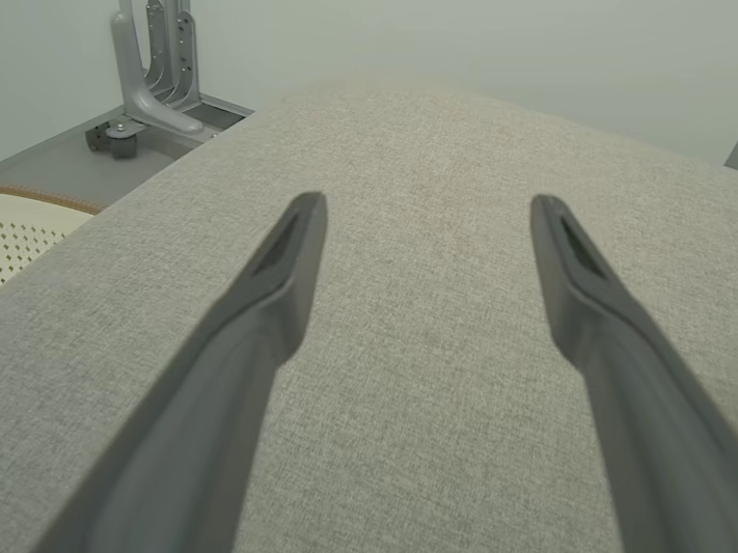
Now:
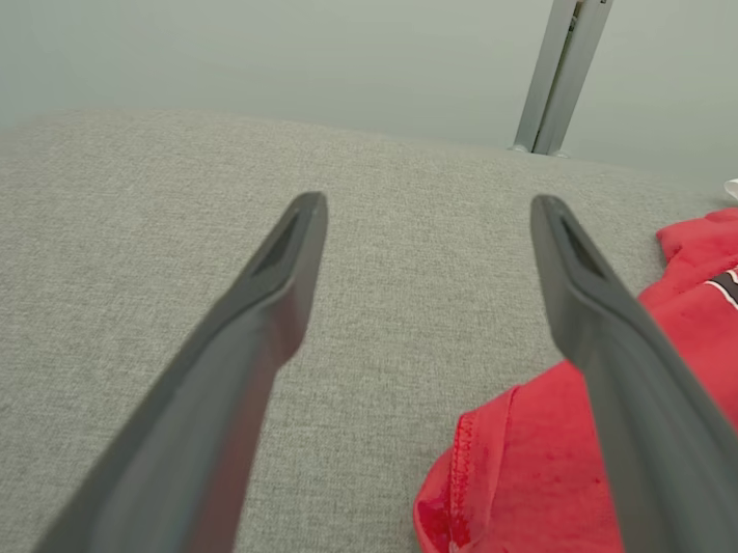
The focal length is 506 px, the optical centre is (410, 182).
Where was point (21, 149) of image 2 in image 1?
[348, 96]
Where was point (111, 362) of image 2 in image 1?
[452, 246]
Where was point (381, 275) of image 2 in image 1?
[640, 237]
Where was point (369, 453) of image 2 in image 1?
hidden
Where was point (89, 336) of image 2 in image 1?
[434, 227]
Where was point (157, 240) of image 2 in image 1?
[464, 175]
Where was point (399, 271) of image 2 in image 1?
[654, 237]
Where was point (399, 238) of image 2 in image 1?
[651, 213]
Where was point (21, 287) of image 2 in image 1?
[380, 187]
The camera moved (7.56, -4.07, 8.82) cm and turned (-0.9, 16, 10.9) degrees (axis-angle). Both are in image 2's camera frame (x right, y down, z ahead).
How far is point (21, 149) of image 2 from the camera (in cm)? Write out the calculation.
Same point in image 1: (348, 96)
Lens distortion: too large to triangulate
Depth by eye ≈ 35.7 cm
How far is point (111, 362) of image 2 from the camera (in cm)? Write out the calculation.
Same point in image 1: (452, 246)
Lens distortion: small
Without the rotation = (452, 246) rotated by (0.9, -16, -10.9) degrees = (321, 243)
Parallax in x = 321 - 111 = 210 px
Pixels from centre = 321 - 410 = -89 px
Depth = (focal length · move right - pixels from centre · move ahead) / parallax = (506 · 7.56 - (-89) · 8.82) / 210 = (3825.36 - (-784.98)) / 210 = 4610.34 / 210 = 22.0 cm
